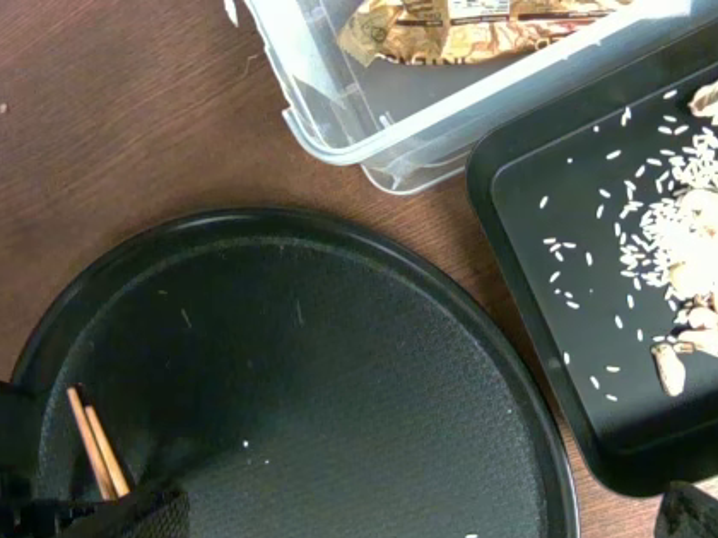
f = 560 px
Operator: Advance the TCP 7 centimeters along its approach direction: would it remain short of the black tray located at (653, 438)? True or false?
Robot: True
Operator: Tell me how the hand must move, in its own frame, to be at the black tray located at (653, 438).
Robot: The gripper should go 4.8 inches right, 4.4 inches down and 6.4 inches forward.
